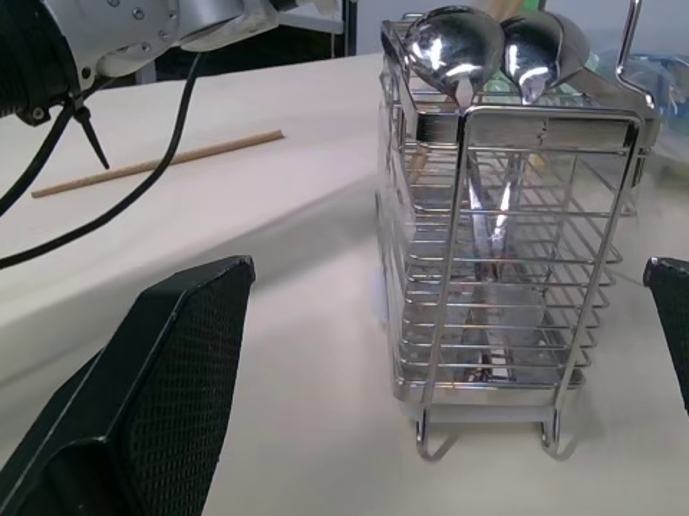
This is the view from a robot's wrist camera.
Q: How far from the camera would you say point (524,409) is (mm)?
A: ~252 mm
Q: How far from the camera would you say point (243,145) is (mm)?
A: ~551 mm
Q: How far from the camera would you say point (602,113) is (mm)?
A: ~176 mm
Q: How far from the camera would you say point (474,485) is (mm)?
A: ~229 mm
